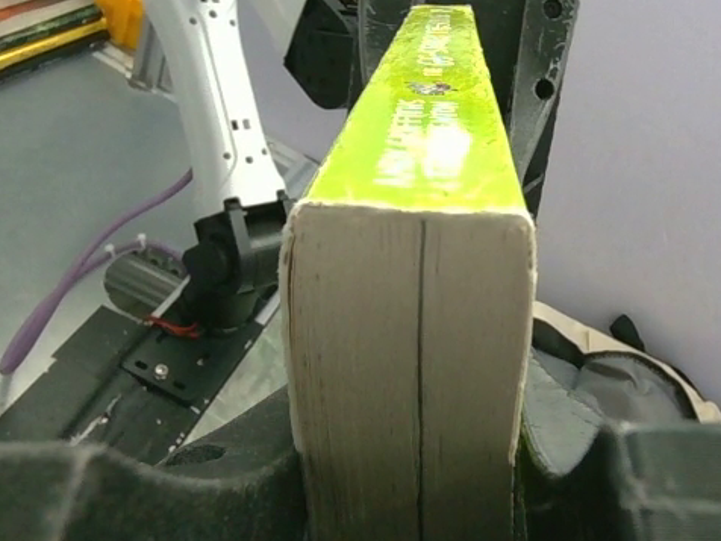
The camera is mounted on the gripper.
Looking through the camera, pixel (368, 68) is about 0.251 m away.
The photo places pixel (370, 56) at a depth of 0.250 m.
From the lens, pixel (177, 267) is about 0.680 m away.
